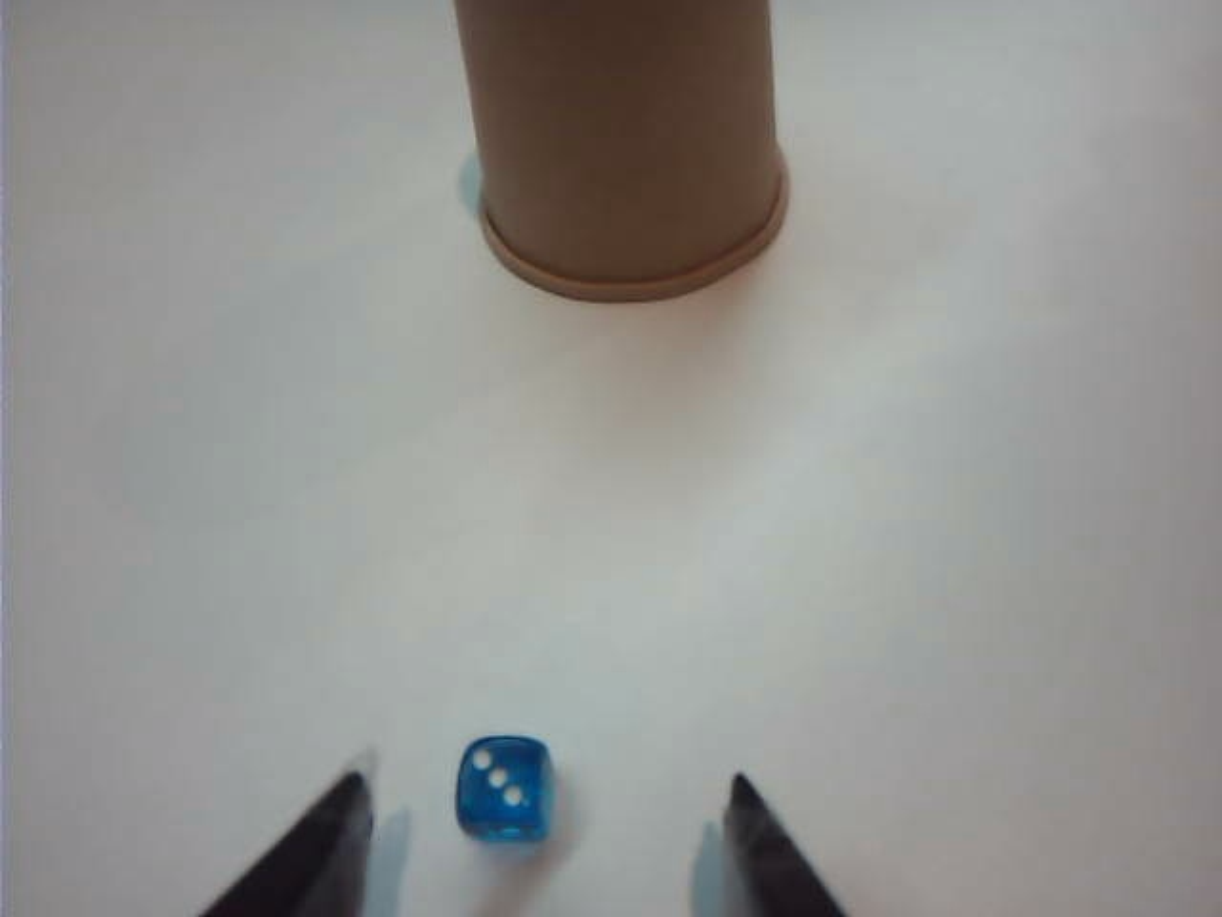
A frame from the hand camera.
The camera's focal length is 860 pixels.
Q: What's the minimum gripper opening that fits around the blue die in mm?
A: 13
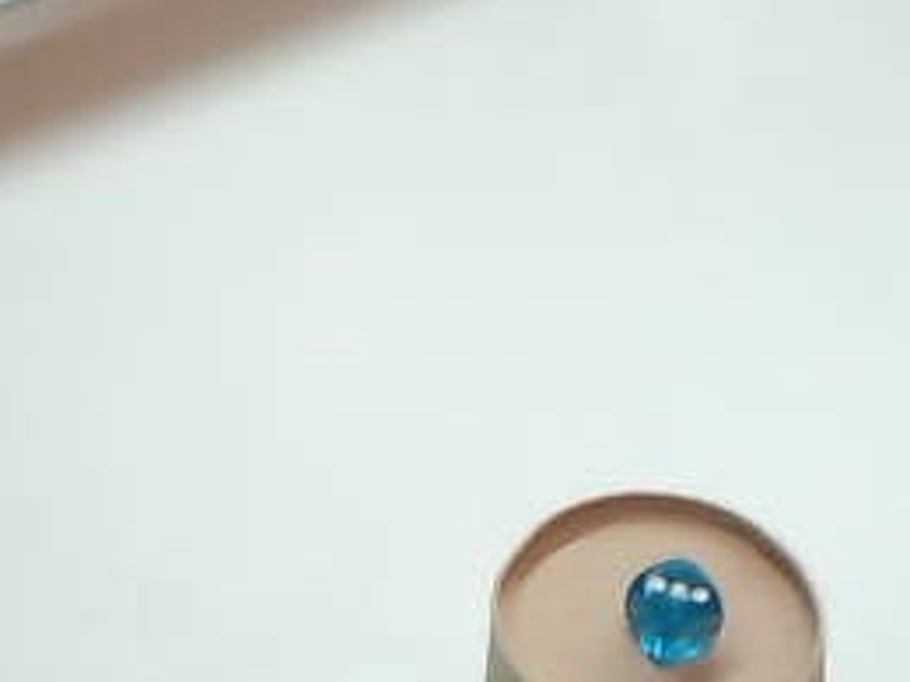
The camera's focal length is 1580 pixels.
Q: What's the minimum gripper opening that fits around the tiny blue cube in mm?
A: 15
